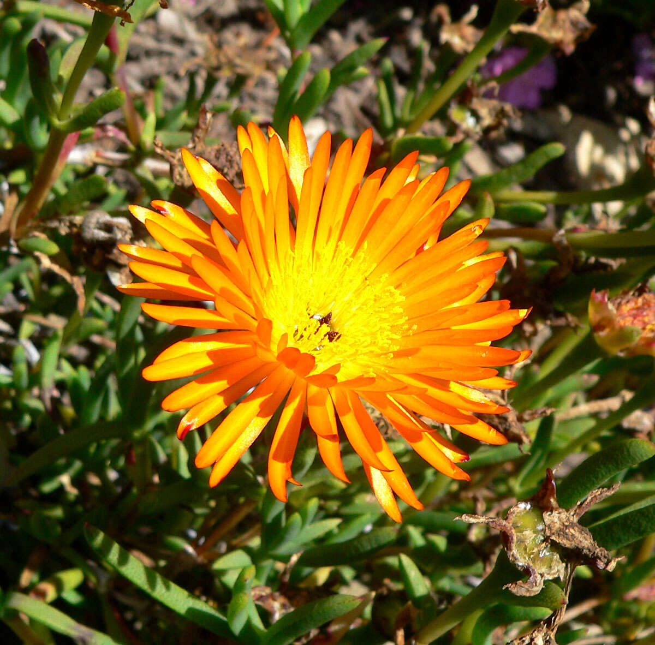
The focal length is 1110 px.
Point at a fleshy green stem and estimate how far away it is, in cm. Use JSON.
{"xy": [63, 114], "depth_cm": 15.1}
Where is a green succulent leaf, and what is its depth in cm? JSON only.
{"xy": [155, 583], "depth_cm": 14.2}
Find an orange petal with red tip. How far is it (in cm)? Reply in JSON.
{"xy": [285, 441], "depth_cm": 12.7}
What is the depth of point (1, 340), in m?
0.20
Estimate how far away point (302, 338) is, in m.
0.17
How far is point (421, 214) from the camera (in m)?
0.14
